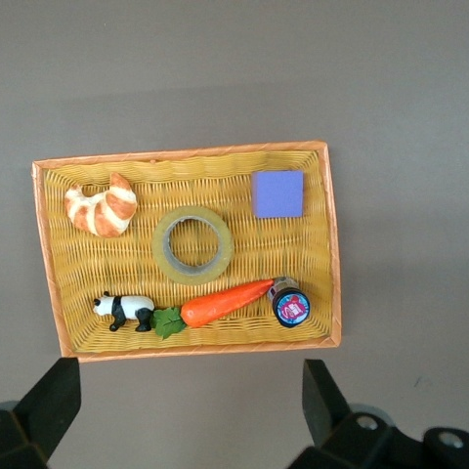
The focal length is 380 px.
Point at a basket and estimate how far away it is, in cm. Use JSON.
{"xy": [87, 264], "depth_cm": 57.5}
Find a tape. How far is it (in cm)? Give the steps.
Location: (180, 273)
Edge pixels: (164, 216), (220, 273)
Apparent size = √((220 - 164)² + (273 - 216)²) = 80 px
Physical size ≈ 11.1 cm
Distance from the camera = focal length · physical size / apparent size = 380 · 11.1 / 80 = 52.7 cm
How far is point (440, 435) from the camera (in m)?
0.100
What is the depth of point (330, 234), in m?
0.509
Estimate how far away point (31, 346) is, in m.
0.596
